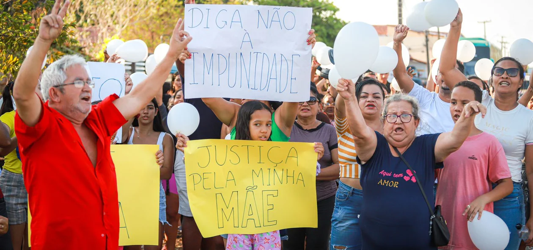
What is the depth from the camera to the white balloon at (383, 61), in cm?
505.9
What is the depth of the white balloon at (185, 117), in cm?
423.0
